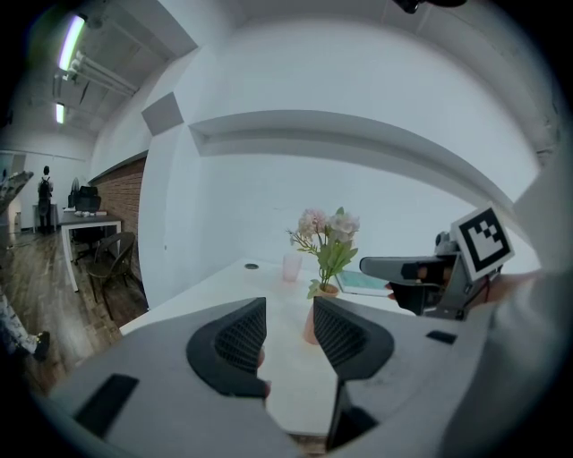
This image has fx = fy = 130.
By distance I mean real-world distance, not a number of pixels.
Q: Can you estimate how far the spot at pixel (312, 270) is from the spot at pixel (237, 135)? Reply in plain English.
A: Measured in 3D, the distance from the spot at pixel (237, 135) to the spot at pixel (312, 270) is 875 millimetres.
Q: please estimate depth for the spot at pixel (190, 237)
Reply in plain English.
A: The z-distance from the camera to the spot at pixel (190, 237) is 769 millimetres.
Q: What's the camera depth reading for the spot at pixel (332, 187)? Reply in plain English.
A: The estimated depth of the spot at pixel (332, 187) from the camera is 618 millimetres.
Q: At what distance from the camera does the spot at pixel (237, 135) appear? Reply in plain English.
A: From the viewpoint of this photo, the spot at pixel (237, 135) is 681 millimetres away.
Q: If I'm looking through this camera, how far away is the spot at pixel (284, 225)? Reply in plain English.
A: The spot at pixel (284, 225) has a depth from the camera of 673 millimetres.
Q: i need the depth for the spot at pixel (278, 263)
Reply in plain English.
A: The estimated depth of the spot at pixel (278, 263) from the camera is 694 millimetres.
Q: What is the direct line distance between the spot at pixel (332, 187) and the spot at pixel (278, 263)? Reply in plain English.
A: The real-world distance between the spot at pixel (332, 187) and the spot at pixel (278, 263) is approximately 470 millimetres.
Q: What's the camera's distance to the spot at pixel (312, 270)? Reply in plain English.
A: Along the camera's viewing axis, the spot at pixel (312, 270) is 660 millimetres out.
